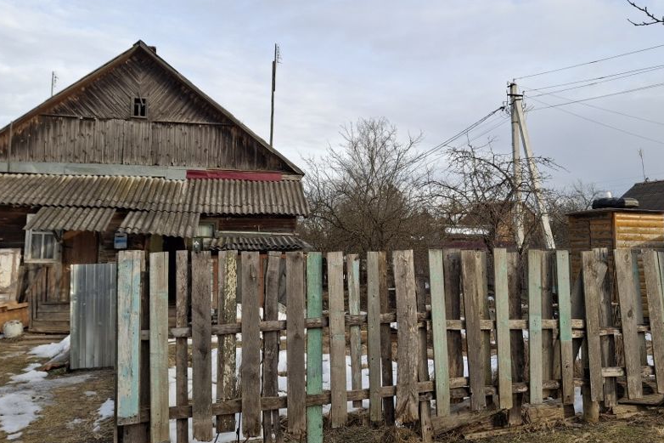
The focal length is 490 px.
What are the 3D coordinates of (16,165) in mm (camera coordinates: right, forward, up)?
(-9327, 14739, 1669)

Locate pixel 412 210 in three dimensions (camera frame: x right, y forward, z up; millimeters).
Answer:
(3071, 18688, 429)

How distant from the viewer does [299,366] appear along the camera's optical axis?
3938mm

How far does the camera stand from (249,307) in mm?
3889

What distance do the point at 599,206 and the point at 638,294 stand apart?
9.50m

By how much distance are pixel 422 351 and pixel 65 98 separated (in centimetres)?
1506

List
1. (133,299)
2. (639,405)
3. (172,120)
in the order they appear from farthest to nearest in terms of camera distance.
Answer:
(172,120)
(639,405)
(133,299)

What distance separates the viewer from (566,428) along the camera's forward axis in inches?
176

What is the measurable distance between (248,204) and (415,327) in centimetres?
1103

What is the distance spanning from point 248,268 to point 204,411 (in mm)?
1111

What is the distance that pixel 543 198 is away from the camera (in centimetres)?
1247

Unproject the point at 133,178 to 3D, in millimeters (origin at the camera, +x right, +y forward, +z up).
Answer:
(-5992, 14993, 1294)

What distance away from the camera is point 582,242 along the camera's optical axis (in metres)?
13.4

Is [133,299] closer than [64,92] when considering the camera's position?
Yes

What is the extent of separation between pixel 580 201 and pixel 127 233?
45469 mm

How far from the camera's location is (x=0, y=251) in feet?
41.4

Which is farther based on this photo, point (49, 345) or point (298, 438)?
point (49, 345)

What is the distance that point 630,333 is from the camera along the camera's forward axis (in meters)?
4.57

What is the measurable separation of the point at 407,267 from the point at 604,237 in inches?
420

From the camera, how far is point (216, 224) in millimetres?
14749

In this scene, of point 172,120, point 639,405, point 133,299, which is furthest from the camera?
point 172,120

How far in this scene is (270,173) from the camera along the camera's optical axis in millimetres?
15965

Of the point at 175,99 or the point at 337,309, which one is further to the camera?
the point at 175,99
